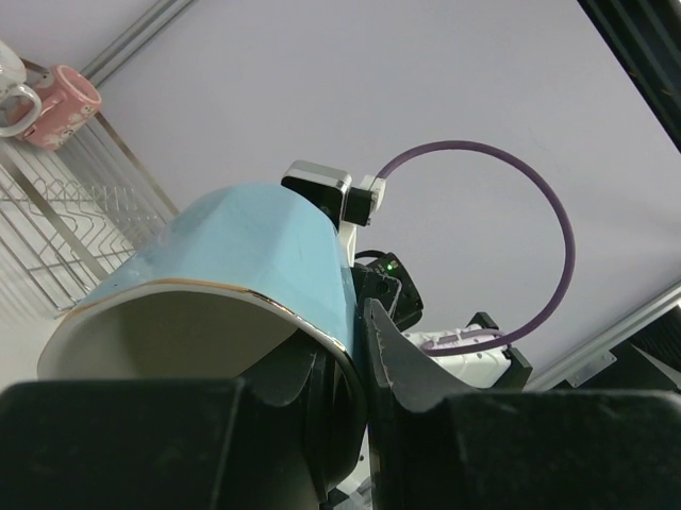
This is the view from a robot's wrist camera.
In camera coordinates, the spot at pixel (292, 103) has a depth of 79.3 cm.
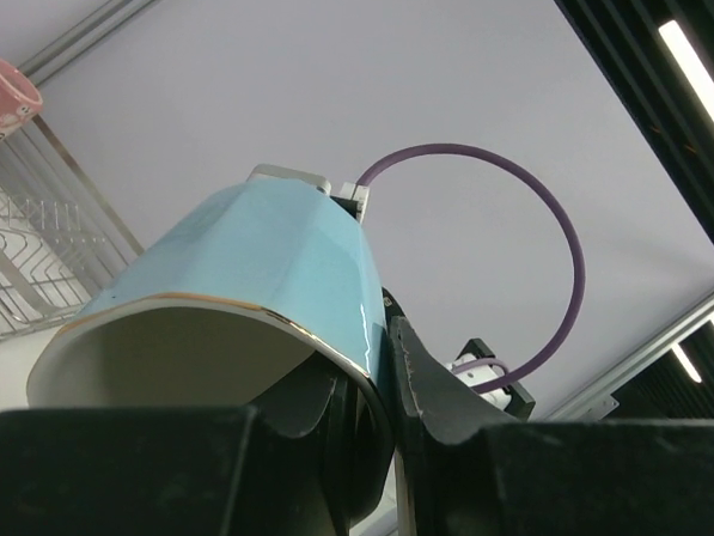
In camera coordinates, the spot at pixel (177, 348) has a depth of 13.9 cm.
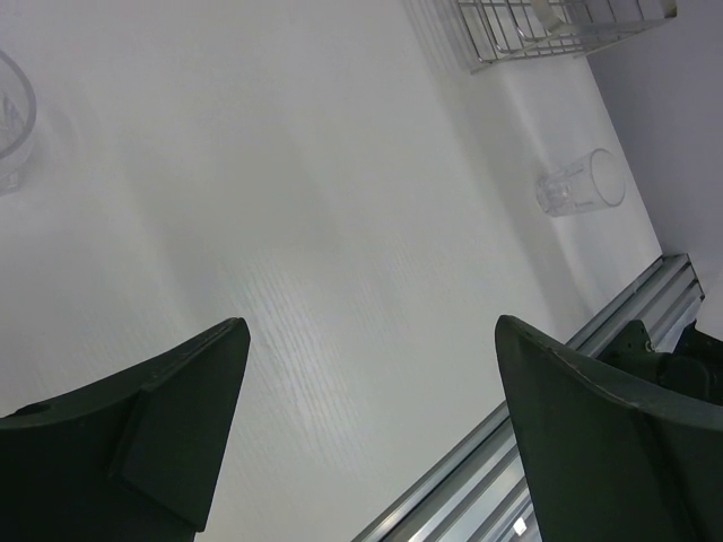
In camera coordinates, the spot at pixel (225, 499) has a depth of 27.4 cm.
